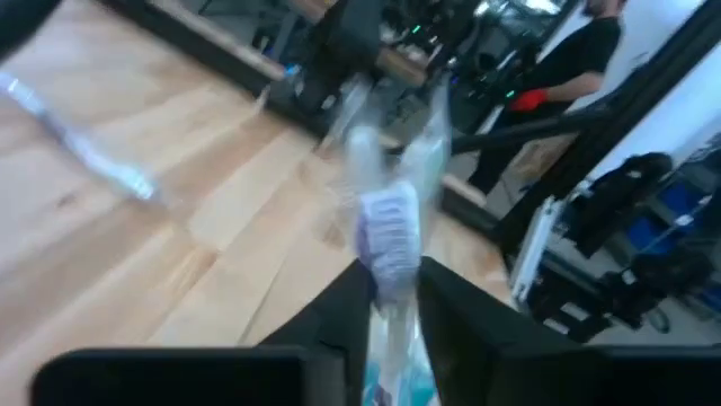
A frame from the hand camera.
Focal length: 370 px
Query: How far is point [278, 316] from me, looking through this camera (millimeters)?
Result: About 259 millimeters.
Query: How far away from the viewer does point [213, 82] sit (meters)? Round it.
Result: About 0.49 meters.
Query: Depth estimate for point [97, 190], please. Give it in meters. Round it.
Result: About 0.26 meters.
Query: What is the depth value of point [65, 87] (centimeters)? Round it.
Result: About 33 centimeters.
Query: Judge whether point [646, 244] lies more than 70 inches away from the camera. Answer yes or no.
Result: Yes.
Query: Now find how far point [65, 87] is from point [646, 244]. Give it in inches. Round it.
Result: About 182 inches.
